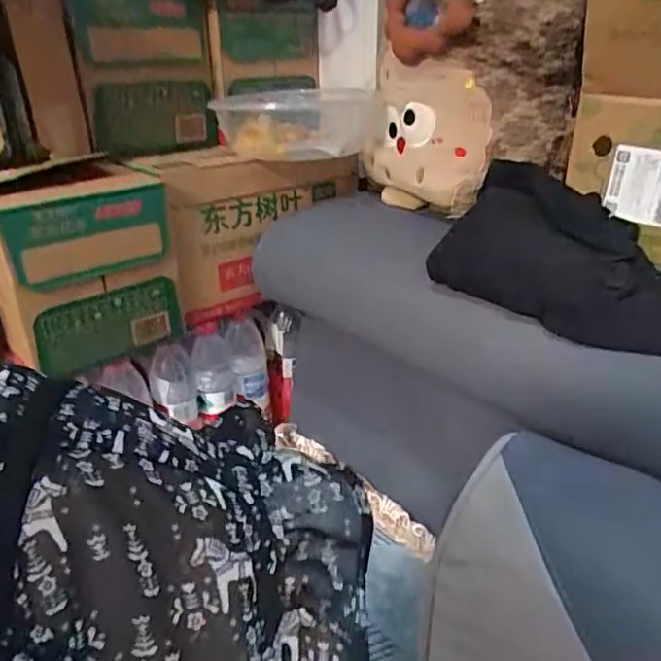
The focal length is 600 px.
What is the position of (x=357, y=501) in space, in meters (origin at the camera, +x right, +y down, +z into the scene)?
(0.008, 0.052, 0.183)

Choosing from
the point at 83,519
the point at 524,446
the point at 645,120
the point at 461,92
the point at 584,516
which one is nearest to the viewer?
the point at 83,519

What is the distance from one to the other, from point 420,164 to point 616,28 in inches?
9.96

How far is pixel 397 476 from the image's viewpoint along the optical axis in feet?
2.700

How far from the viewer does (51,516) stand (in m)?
0.143

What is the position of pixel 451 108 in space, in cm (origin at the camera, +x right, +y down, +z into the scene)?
(13.9, -25.5, 68.4)

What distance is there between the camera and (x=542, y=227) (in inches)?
25.39

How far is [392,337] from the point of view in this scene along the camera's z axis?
2.360 ft

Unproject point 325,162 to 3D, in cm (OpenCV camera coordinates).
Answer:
(-0.7, -21.5, 76.1)

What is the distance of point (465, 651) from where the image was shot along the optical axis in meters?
0.483

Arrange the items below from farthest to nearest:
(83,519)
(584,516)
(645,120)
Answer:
(645,120) → (584,516) → (83,519)

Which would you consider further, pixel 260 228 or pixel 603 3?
pixel 260 228

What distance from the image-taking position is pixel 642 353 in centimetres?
50.0

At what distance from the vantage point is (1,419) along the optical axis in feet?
0.516

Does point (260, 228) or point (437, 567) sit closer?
point (437, 567)

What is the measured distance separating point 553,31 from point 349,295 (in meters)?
0.373

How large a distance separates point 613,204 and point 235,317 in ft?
1.609

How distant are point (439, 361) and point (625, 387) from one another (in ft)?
0.688

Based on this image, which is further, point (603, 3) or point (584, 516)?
point (603, 3)

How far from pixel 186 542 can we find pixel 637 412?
19.26 inches

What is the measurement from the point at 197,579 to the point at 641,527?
40.0 cm

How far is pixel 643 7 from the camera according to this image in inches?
19.74

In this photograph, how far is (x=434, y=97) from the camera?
68.3 cm
